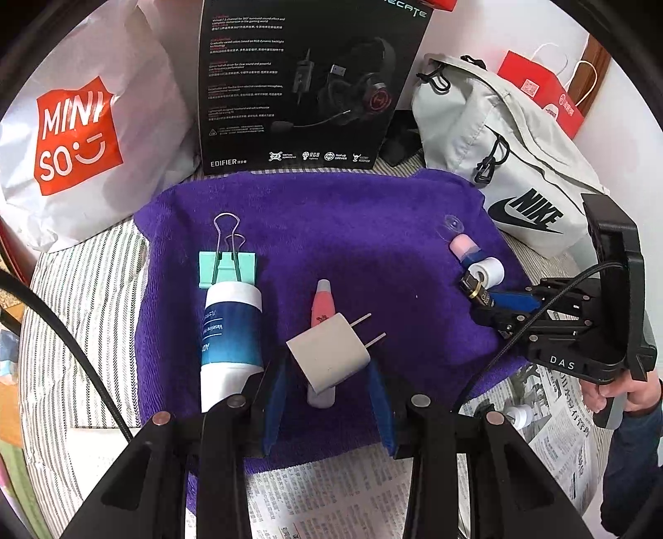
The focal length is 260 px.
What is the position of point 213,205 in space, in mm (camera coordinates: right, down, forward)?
(-94, -68, 188)

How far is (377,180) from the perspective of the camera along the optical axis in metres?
0.231

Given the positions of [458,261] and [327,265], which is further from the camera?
[458,261]

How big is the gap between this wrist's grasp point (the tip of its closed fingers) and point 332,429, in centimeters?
5.2

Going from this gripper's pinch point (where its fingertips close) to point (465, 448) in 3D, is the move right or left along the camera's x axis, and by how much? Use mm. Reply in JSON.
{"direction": "right", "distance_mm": 45}

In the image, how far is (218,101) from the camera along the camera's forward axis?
0.560 ft

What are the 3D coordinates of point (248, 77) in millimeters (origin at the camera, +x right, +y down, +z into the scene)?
(-70, -186, 160)

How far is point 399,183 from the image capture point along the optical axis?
23.8 centimetres

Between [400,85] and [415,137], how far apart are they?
134mm

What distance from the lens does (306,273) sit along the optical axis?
194mm

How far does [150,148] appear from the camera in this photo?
0.151 metres

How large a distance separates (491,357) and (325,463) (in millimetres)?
166

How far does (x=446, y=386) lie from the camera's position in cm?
16.8

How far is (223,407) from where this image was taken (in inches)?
2.85

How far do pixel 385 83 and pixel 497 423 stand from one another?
290mm

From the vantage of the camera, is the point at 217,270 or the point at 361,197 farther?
the point at 361,197

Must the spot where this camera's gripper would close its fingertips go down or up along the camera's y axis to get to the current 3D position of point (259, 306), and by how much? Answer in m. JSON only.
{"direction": "up", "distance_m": 0.024}

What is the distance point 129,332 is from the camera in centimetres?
14.4

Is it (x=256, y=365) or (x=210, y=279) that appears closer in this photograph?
(x=256, y=365)

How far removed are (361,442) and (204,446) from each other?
108 mm

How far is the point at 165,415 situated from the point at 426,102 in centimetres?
38.7

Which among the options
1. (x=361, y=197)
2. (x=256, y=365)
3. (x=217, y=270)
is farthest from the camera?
(x=361, y=197)

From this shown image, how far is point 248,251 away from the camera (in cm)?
19.4

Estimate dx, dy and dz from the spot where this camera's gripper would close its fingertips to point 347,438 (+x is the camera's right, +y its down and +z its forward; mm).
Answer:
(12, 57, 5)

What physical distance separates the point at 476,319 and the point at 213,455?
8.68 inches

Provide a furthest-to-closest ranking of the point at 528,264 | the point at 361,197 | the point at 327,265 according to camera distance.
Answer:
the point at 528,264, the point at 361,197, the point at 327,265

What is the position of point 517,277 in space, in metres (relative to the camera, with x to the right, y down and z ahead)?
(0.204, -0.011, 0.217)
